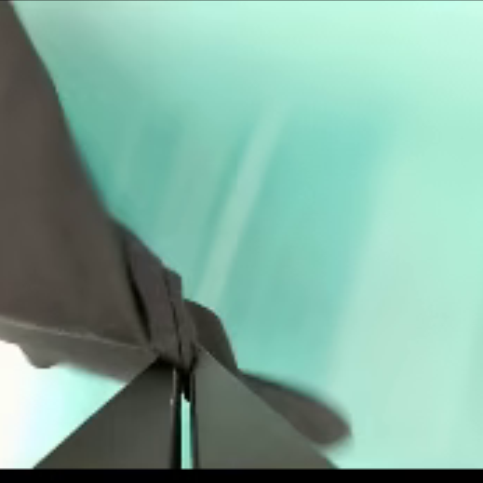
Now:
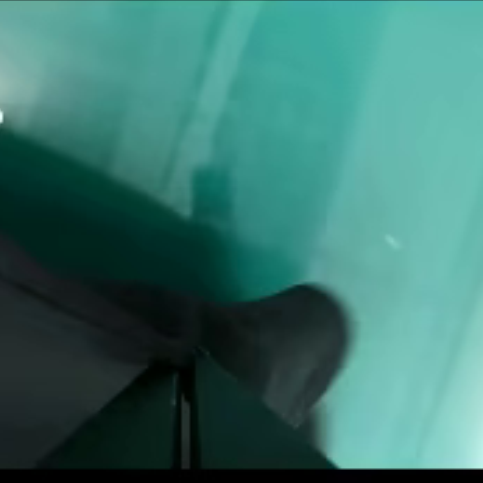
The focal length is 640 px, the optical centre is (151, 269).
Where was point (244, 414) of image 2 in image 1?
on the gripper
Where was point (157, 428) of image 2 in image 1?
on the gripper
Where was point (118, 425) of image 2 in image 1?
on the gripper
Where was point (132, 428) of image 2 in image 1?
on the gripper
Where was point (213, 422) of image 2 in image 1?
on the gripper
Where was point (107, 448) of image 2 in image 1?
on the gripper
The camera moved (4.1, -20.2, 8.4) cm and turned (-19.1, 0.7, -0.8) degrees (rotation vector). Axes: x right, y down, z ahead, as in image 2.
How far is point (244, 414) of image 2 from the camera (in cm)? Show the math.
In image 1: it moves with the camera, so can't triangulate
Estimated depth: about 12.0 cm
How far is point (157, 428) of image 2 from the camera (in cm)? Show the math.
In image 1: it moves with the camera, so can't triangulate
Estimated depth: about 11.8 cm
